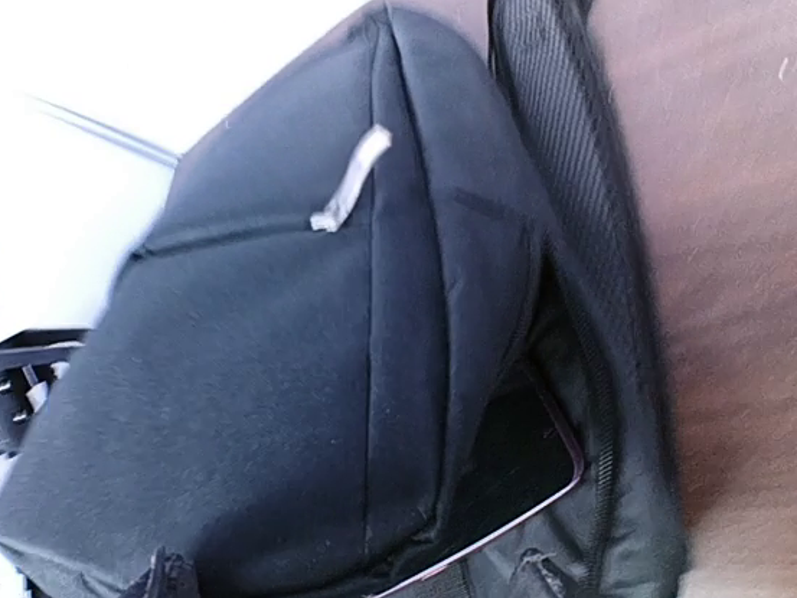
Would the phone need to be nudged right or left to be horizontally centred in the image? Left.
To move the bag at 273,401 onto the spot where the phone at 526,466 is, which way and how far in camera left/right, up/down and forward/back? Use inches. Right by 4.0 inches, down by 1.7 inches, forward by 2.6 inches.
